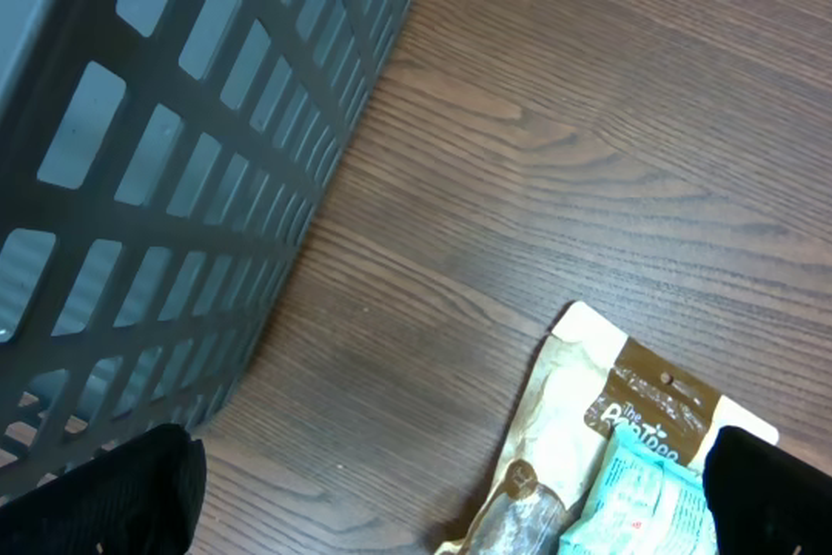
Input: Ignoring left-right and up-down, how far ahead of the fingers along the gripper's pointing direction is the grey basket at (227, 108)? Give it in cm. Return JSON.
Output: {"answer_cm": 9.9}
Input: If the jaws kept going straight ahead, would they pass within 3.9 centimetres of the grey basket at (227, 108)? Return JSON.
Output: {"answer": false}
